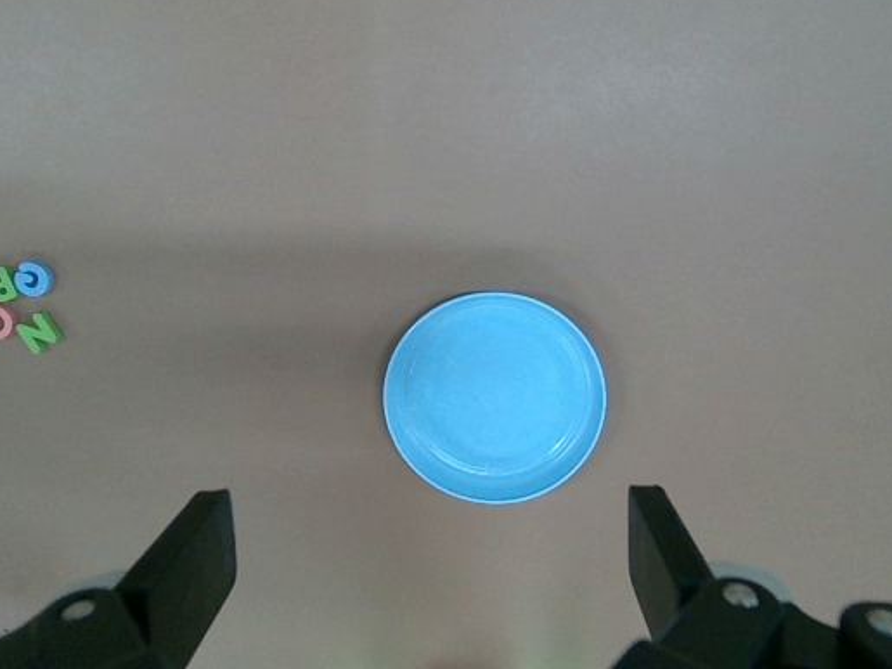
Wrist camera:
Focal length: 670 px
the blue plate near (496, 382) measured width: 20 centimetres
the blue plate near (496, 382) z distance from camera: 61 centimetres
